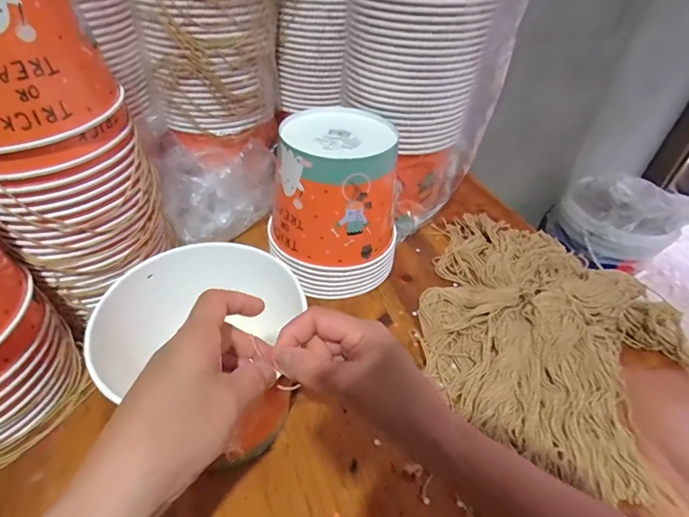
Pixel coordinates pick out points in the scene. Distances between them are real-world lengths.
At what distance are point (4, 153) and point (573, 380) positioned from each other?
538mm

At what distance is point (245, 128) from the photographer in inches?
21.46

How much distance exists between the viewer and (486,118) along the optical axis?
0.528m

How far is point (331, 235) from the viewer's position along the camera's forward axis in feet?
1.474

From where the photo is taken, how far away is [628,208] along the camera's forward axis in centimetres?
119.9

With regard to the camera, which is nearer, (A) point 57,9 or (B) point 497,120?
(A) point 57,9

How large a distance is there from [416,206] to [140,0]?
0.423m

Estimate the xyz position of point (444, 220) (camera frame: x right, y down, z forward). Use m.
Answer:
(0.151, -0.058, 0.640)

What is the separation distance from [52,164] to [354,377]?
1.012ft

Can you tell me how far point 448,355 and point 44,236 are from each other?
413mm

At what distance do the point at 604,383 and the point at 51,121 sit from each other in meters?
0.541

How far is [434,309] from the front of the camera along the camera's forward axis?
0.491 metres

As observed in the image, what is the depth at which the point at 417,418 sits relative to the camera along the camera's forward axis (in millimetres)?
251

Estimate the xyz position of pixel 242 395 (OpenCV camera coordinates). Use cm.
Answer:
(-5.6, 7.5, 21.8)

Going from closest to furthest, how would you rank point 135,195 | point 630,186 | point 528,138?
point 135,195 < point 630,186 < point 528,138

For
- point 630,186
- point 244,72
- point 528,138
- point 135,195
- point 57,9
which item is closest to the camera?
point 57,9

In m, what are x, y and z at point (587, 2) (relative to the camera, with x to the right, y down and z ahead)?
(0.614, -0.651, 1.086)

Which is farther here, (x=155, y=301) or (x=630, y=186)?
(x=630, y=186)

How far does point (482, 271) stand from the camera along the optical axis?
545 millimetres

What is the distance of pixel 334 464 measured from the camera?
1.180 feet

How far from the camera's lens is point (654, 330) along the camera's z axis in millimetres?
469

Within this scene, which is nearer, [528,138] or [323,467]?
[323,467]

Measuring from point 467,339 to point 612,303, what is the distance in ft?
0.567
